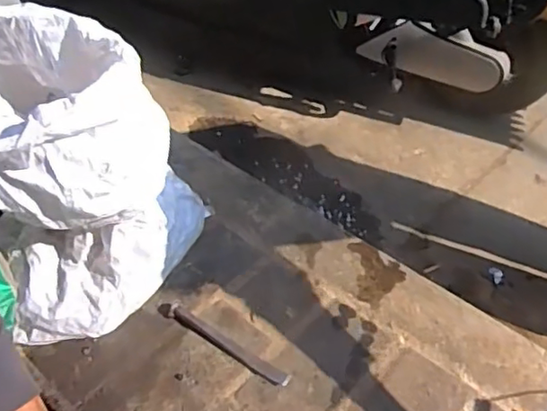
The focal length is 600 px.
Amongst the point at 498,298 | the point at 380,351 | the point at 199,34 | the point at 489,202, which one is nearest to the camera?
the point at 380,351

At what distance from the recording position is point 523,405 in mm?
840

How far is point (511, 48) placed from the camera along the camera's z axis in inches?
58.23

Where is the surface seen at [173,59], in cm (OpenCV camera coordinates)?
(-32.4, -47.2, 192.7)

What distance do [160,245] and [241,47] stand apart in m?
1.044

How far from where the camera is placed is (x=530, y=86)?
1.545m

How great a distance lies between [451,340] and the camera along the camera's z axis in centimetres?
91.2

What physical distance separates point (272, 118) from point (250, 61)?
0.222 meters

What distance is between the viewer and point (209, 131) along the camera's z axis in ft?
5.271

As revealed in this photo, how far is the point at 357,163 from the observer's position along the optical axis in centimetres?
154.6

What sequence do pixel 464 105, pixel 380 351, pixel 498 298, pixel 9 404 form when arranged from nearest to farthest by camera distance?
pixel 9 404 → pixel 380 351 → pixel 498 298 → pixel 464 105

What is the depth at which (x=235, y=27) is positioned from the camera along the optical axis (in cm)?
172.0

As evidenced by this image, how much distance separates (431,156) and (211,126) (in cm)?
59.8

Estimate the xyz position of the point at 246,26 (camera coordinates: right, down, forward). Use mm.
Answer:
(-77, -513, 1707)

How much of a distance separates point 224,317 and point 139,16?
1313 mm

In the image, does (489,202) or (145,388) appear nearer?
(145,388)

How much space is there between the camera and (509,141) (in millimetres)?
1668

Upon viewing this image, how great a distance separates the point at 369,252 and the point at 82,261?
0.484 metres

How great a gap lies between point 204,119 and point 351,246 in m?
0.765

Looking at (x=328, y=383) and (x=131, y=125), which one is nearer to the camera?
(x=131, y=125)

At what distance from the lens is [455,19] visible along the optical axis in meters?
1.412

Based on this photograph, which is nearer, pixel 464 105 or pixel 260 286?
pixel 260 286

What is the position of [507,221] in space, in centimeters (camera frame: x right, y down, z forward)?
(55.1, 3.8, 140.7)
